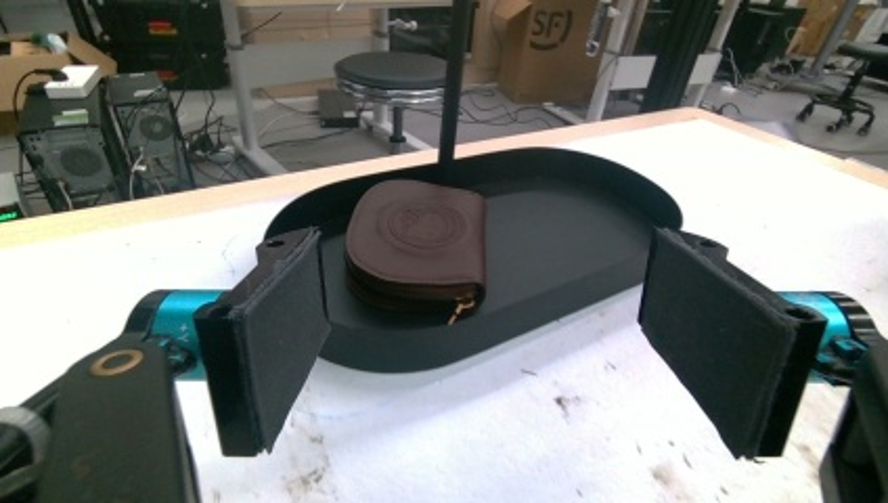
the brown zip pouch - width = 0.08 meters
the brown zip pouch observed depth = 0.29 meters
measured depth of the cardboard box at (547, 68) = 2.42 meters
